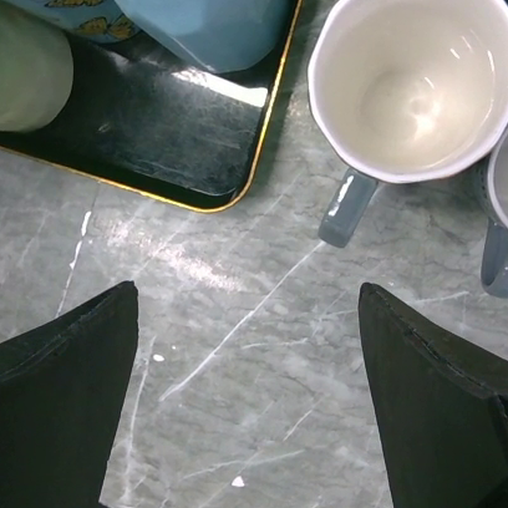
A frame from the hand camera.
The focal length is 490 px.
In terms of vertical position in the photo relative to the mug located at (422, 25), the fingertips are further down.
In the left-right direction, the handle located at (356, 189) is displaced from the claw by 4.4 centimetres right.
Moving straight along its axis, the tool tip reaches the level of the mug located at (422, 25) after 11.5 centimetres.
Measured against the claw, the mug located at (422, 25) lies right.
